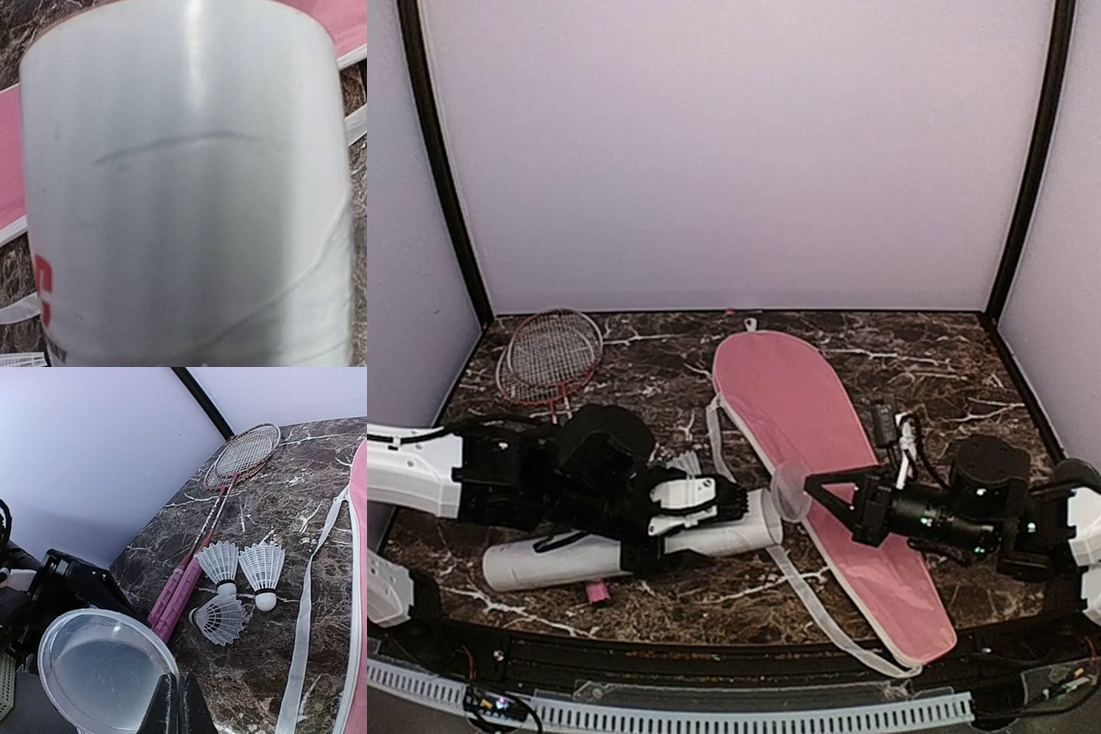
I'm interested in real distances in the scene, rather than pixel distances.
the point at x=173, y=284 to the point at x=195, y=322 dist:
0.6 cm.
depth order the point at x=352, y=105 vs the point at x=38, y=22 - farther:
The point at x=38, y=22.
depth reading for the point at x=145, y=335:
4.4 cm.
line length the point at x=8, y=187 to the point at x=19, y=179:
1.4 cm.
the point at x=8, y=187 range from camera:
30.4 cm.
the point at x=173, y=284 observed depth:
4.4 cm.
